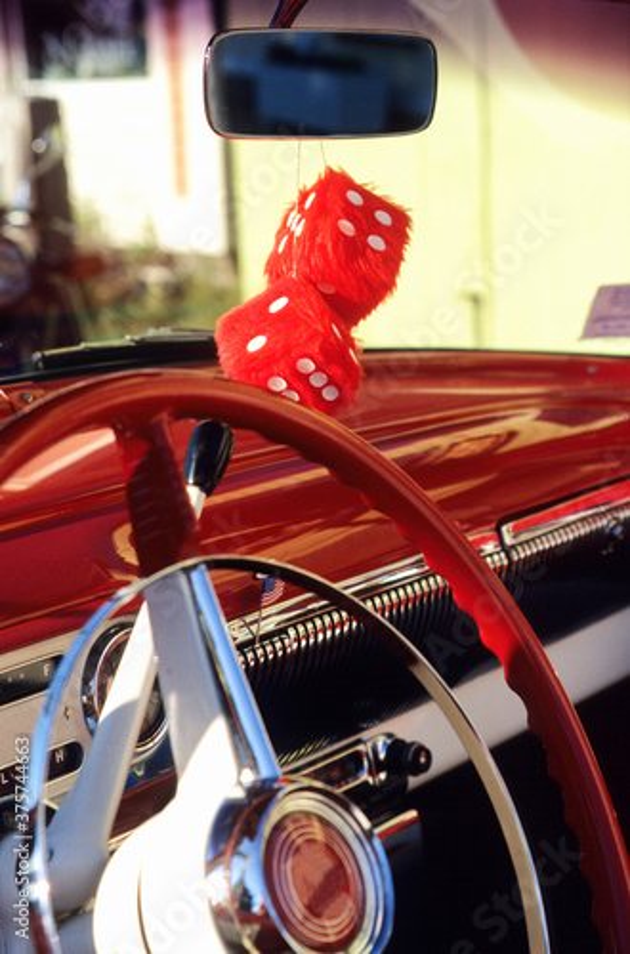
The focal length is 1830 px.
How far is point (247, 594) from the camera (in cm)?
139.7
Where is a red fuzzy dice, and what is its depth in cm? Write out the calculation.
Position in the image: (342, 245)
Endpoints: (302, 189), (382, 300)
Span in pixels = √((382 − 302)² + (300 − 189)²) = 137 px
Actual span ≈ 10.9 cm
Distance = focal length × actual span ÷ span in pixels = 1830 × 10.9 ÷ 137 = 145.6 cm
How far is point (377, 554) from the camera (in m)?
1.546
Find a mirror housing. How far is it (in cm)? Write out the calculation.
Position in the image: (319, 84)
Endpoints: (205, 84), (436, 82)
Span in pixels = √((436 − 205)² + (84 − 82)²) = 231 px
Actual span ≈ 20.1 cm
Distance = focal length × actual span ÷ span in pixels = 1830 × 20.1 ÷ 231 = 159.2 cm
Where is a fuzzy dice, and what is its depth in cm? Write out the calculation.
Position in the image: (291, 346)
Endpoints: (230, 311), (357, 386)
Span in pixels = √((357 − 230)² + (386 − 311)²) = 147 px
Actual span ≈ 11.3 cm
Distance = focal length × actual span ÷ span in pixels = 1830 × 11.3 ÷ 147 = 140.7 cm
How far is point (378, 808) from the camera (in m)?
1.442
